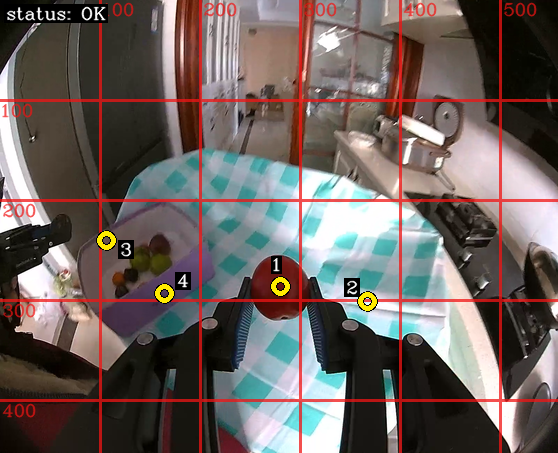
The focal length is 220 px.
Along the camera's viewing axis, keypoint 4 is 38.9 cm out.
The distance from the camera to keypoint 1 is 10.8 cm.
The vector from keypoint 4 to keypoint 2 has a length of 42.3 cm.
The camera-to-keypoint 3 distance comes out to 44.2 cm.
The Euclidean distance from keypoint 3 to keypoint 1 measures 58.0 cm.
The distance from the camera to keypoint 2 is 40.0 cm.
